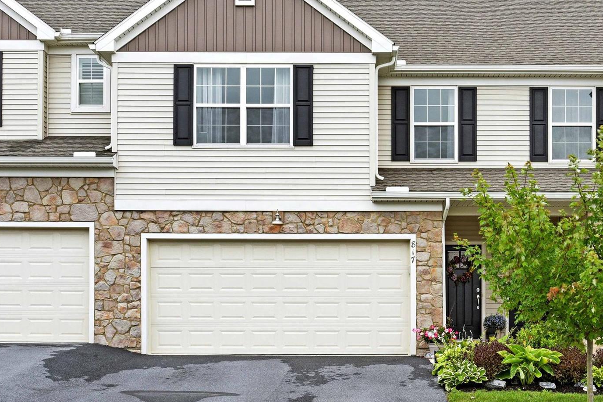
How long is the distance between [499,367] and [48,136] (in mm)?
9981

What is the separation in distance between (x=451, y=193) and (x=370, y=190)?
4.94 feet

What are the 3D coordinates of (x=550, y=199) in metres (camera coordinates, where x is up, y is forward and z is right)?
(0.02, 14.45, 4.62)

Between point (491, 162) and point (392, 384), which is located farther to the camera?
point (491, 162)

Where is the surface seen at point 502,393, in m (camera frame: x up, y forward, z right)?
(-2.76, 11.35, 2.90)

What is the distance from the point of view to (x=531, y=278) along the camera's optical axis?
29.1ft

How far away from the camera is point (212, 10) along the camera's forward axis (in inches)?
588

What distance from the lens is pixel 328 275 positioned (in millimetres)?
14854

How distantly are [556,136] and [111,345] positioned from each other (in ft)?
32.0

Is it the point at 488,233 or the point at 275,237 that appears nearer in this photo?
the point at 488,233

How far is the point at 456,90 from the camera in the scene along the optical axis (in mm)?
16380

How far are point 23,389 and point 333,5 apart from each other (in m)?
8.38

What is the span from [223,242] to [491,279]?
667cm

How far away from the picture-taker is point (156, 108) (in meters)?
14.9

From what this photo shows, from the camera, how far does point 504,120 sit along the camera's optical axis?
1632cm

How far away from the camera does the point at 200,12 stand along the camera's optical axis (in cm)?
1495

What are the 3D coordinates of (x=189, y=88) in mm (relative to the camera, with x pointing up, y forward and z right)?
(2098, 14874, -2099)

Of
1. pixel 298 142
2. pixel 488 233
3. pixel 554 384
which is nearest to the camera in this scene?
pixel 488 233

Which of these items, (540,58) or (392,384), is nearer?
(392,384)

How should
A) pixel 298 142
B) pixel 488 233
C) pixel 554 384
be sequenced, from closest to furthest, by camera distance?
pixel 488 233 → pixel 554 384 → pixel 298 142

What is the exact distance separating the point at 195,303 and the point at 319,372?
3.03 m

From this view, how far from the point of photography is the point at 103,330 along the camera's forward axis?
14.8 meters

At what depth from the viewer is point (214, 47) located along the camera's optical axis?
48.9ft
